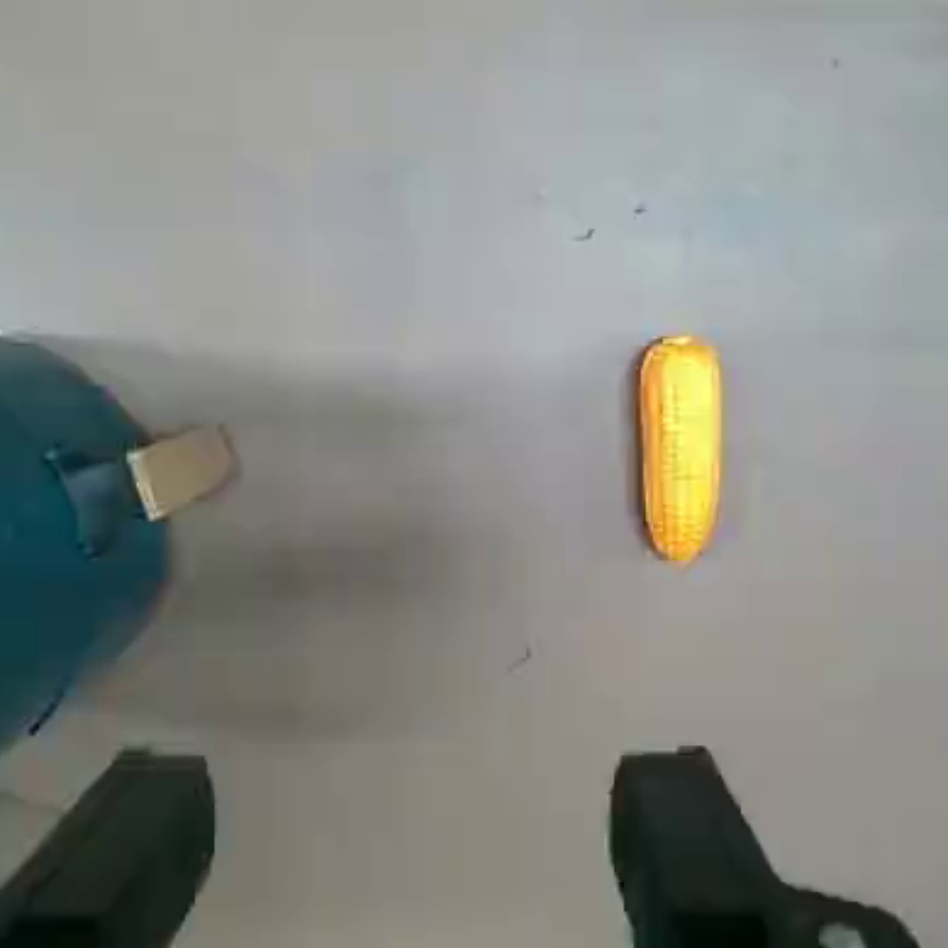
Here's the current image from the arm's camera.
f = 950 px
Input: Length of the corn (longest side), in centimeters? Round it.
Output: Around 13 cm
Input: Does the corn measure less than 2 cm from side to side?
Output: No
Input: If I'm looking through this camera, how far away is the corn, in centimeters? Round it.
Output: Around 54 cm
